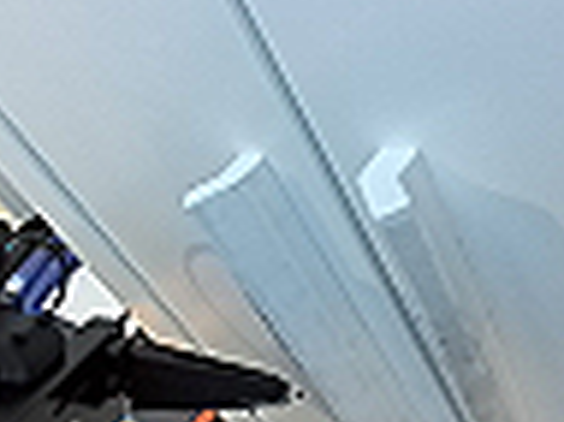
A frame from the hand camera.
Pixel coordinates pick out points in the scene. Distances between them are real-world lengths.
distance from the spot at (2, 115) to the spot at (44, 389) is roughly 23.1 centimetres
Comparing how far the spot at (62, 181) and the spot at (305, 175) are from the camera, the farther is the spot at (62, 181).
In camera coordinates, the spot at (246, 109) has a depth of 19.0 centimetres.
